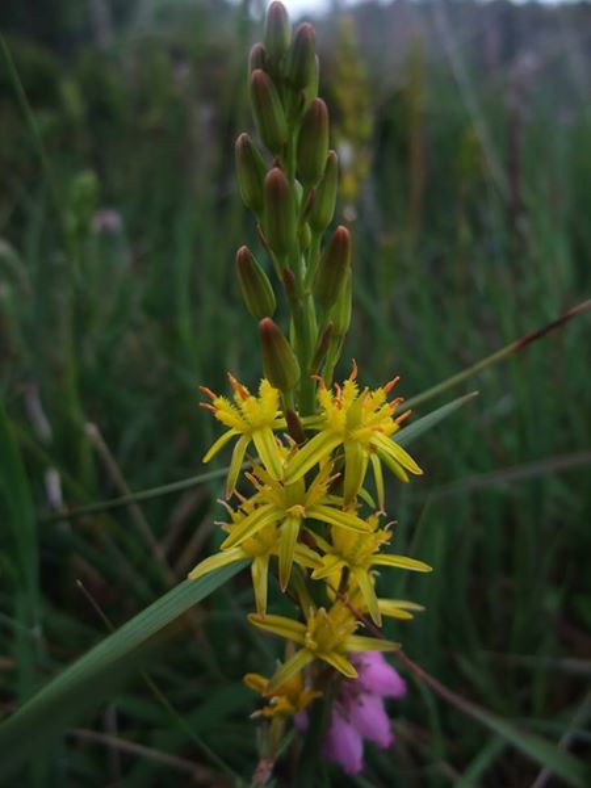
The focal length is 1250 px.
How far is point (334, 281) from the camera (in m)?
0.128
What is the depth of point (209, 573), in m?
0.126
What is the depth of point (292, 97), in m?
0.130
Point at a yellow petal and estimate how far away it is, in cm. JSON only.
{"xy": [288, 548], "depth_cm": 12.3}
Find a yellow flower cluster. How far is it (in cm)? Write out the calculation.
Location: (313, 523)
Edges: (315, 694), (321, 381)
Span in pixels = √((321 - 315)² + (694 - 381)²) = 313 px
Physical span ≈ 3.2 cm
Distance from the camera = focal length × physical span / span in pixels = 1250 × 3.2 / 313 = 12.8 cm
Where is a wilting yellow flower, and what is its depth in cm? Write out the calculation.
Location: (321, 640)
Edges: (248, 620), (398, 644)
Span in pixels = √((398 - 248)² + (644 - 620)²) = 152 px
Physical span ≈ 1.6 cm
Distance from the camera = focal length × physical span / span in pixels = 1250 × 1.6 / 152 = 13.2 cm
